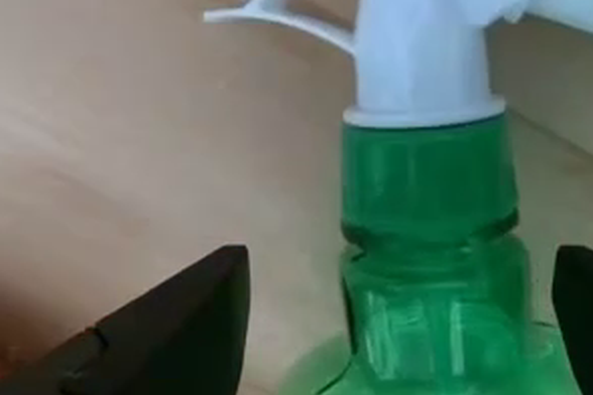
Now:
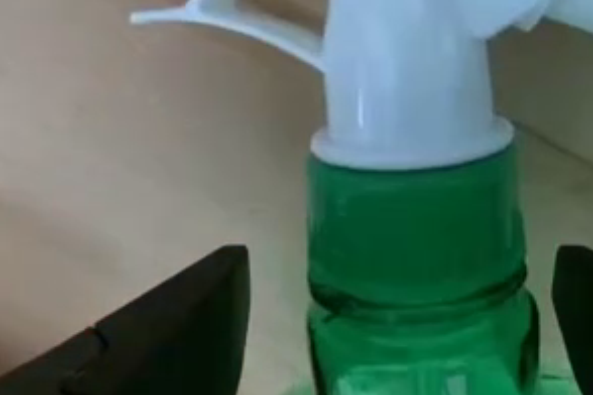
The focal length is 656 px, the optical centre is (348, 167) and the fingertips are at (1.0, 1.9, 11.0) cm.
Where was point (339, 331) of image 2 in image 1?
[366, 265]
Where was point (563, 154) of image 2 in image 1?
[554, 139]
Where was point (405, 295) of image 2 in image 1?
[417, 228]
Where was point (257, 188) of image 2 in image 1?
[301, 166]
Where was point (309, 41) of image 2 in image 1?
[344, 34]
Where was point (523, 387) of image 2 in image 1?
[513, 316]
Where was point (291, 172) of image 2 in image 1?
[328, 143]
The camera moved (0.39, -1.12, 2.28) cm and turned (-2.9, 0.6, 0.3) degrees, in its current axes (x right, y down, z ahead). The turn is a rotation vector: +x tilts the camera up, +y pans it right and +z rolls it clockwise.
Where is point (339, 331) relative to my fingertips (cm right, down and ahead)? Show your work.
Same point in image 1: (366, 265)
Lens distortion: small
With the camera's turn undone = (366, 265) rotated by (2.9, -0.6, -0.3) degrees = (359, 231)
Shift in y = 231 − 331 = -100 px
Pixels from centre = 231 − 167 = 64 px
Depth = (focal length × move down − pixels from centre × move ahead) / shift = (656 × (-1.12) − 64 × 2.28) / (-100) = (-734.72 − 145.92) / (-100) = -880.64 / (-100) = 8.8 cm
Right of the camera = (x − centre x) × depth / focal length = (339 − 348) × 8.8 / 656 = -0.1 cm
Down from the camera = (y − centre y) × depth / focal length = (331 − 167) × 8.8 / 656 = 2.2 cm
From the fingertips = (right, down, depth) − fingertips = (-0.1, 2.2, 8.8) − (1.0, 1.9, 11.0) = (-1.1, 0.3, -2.2) cm
Would the fingertips close on that exact spot? yes
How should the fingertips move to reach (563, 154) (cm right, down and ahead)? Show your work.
Same point in image 1: (554, 139)
Lens distortion: small
With the camera's turn undone = (554, 139) rotated by (2.9, -0.6, -0.3) degrees = (547, 105)
Shift in y = 105 − 154 = -49 px
Pixels from centre = 105 − 167 = -62 px
Depth = (focal length × move down − pixels from centre × move ahead) / shift = (656 × (-1.12) − (-62) × 2.28) / (-49) = (-734.72 − (-141.36)) / (-49) = -593.36 / (-49) = 12.1 cm
Right of the camera = (x − centre x) × depth / focal length = (563 − 348) × 12.1 / 656 = 4.0 cm
Down from the camera = (y − centre y) × depth / focal length = (154 − 167) × 12.1 / 656 = -0.2 cm
From the fingertips = (right, down, depth) − fingertips = (4.0, -0.2, 12.1) − (1.0, 1.9, 11.0) = (3.0, -2.1, 1.1) cm
Would the fingertips close on that exact spot? no
